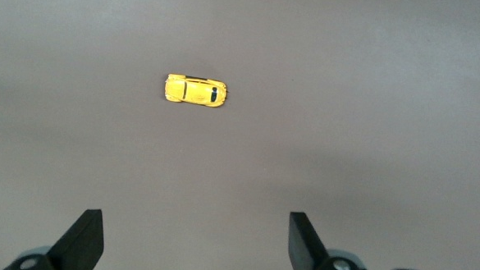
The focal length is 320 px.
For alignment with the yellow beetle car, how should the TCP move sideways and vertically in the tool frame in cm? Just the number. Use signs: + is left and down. [+5.0, -3.9]
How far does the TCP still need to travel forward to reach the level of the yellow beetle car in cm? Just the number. 38.4
